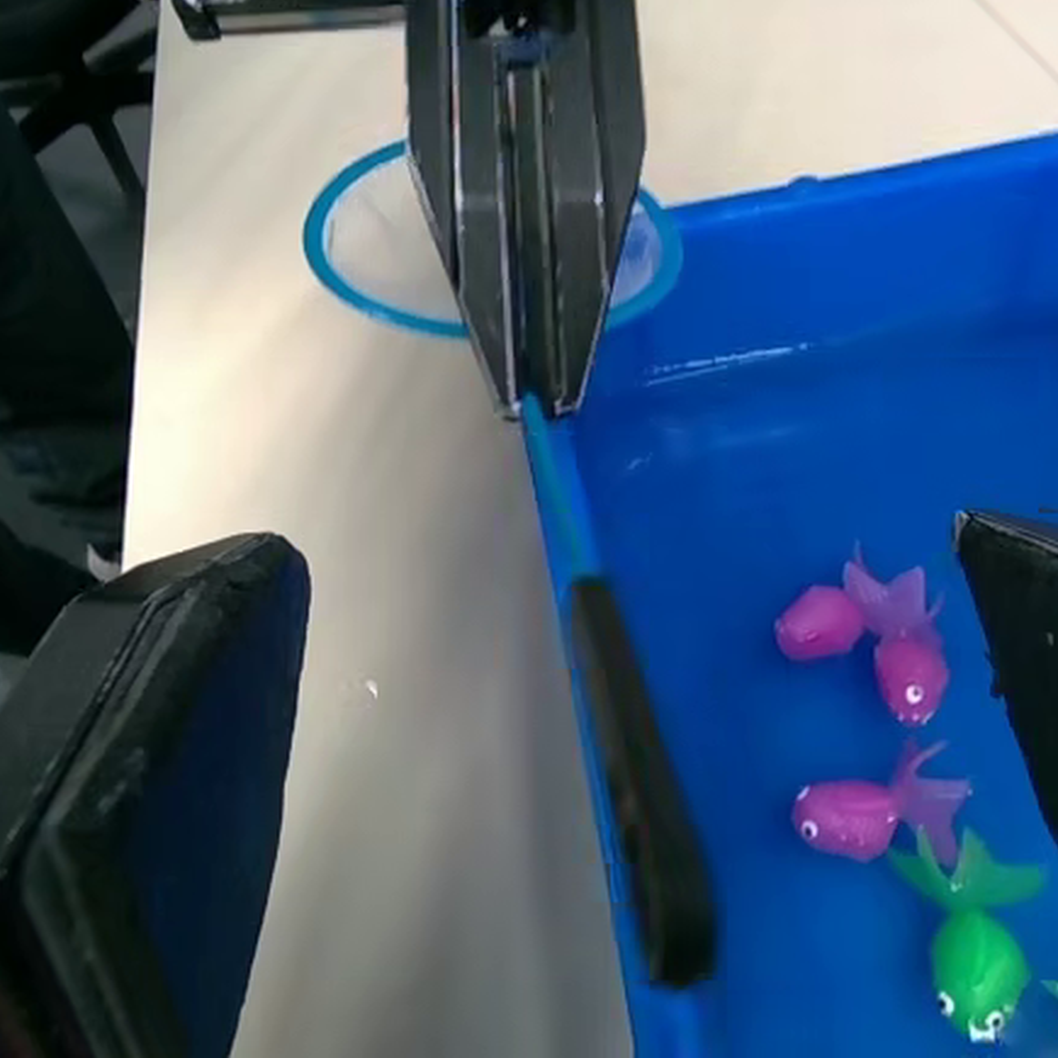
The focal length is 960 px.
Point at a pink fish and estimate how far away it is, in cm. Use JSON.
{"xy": [823, 621], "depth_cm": 24.5}
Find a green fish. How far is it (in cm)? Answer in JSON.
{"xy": [978, 961], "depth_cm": 19.1}
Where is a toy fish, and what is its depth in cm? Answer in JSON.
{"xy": [850, 820], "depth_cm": 21.3}
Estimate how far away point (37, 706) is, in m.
0.062
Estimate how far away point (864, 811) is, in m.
0.213
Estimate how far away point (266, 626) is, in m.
0.083
